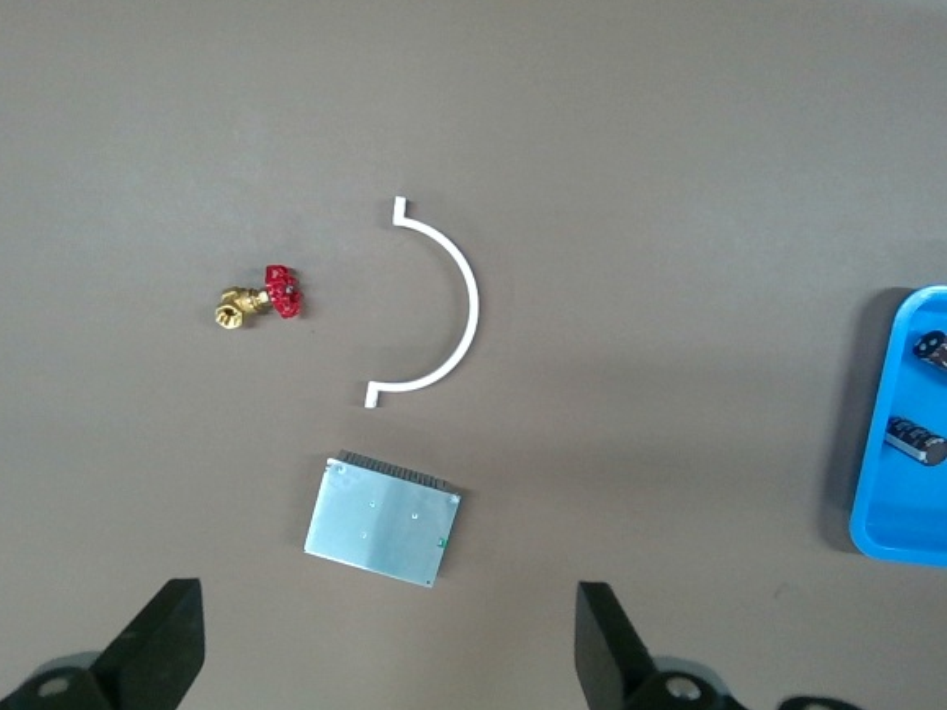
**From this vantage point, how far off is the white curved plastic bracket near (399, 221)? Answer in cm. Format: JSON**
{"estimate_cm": 58.3}

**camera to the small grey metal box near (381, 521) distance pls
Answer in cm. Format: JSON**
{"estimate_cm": 60.5}

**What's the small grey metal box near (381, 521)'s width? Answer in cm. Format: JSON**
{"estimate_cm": 12.8}

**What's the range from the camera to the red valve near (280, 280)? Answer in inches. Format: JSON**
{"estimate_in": 22.5}

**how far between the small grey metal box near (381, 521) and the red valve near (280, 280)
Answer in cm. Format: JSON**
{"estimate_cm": 24.4}

